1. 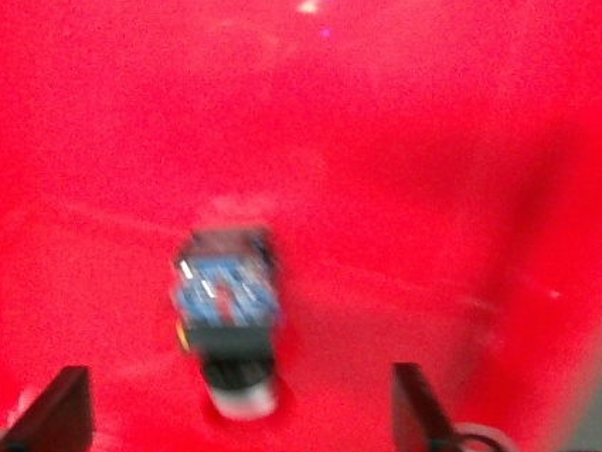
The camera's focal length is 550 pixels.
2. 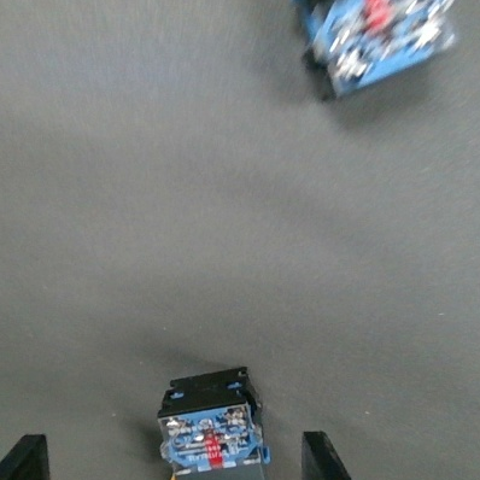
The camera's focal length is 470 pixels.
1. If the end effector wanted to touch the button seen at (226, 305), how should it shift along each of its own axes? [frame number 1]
1 cm left, 2 cm up, 3 cm forward
